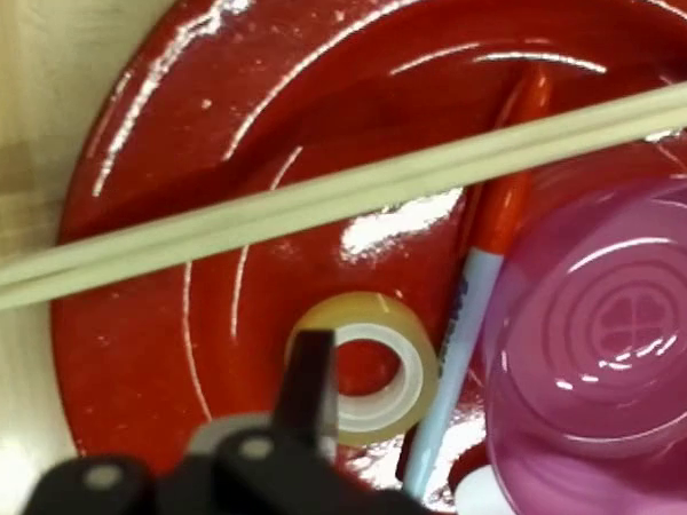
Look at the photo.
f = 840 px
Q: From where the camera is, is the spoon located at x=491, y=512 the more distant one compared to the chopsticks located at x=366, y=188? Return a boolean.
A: True
